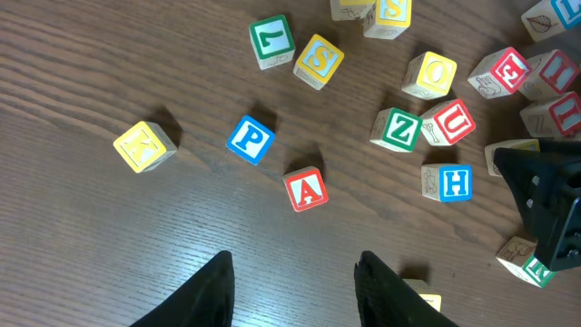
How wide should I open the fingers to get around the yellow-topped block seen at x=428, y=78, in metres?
I'd say 0.039 m.

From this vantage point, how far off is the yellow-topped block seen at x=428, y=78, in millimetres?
I'd say 247 mm.

